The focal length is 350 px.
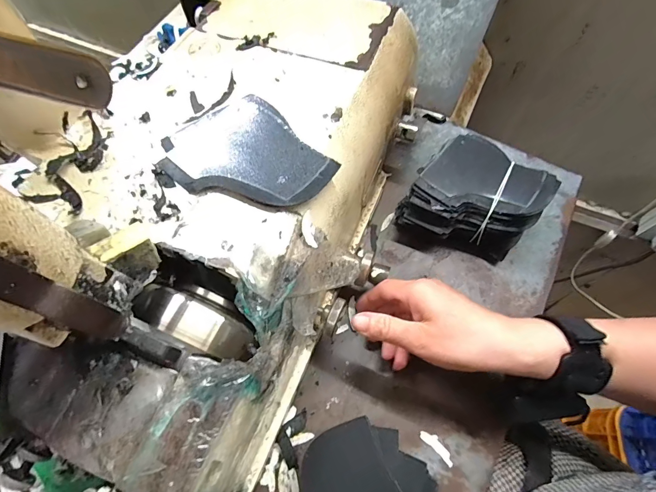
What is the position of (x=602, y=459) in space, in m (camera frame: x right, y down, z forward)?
(0.255, 0.198, 0.327)

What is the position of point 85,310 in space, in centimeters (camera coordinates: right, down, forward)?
(-9.5, 2.5, 13.9)

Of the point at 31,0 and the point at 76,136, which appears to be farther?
the point at 31,0

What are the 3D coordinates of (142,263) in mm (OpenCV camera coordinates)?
(-119, 11, 226)

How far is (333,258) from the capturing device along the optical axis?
27.5 centimetres

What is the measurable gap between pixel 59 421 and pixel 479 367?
265mm

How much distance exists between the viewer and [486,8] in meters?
0.42

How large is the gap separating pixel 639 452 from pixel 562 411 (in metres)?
0.55

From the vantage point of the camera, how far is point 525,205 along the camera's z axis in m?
0.34

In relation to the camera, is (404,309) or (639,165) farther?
(639,165)

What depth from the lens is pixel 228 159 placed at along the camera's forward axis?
27.4 cm

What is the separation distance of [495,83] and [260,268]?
0.54 metres

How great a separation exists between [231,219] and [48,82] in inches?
5.26

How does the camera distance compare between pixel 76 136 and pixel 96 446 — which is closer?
pixel 96 446

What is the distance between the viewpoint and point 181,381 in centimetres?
20.9

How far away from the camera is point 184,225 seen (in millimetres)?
254

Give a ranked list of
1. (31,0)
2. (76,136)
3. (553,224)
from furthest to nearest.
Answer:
(31,0) → (553,224) → (76,136)

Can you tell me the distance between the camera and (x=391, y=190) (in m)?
0.43

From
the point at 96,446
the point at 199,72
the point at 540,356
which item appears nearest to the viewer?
the point at 96,446

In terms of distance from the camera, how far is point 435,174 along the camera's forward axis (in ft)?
1.18

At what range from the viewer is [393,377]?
1.107 ft

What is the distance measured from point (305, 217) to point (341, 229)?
6.1 cm

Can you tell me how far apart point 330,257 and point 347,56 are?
19.7 centimetres
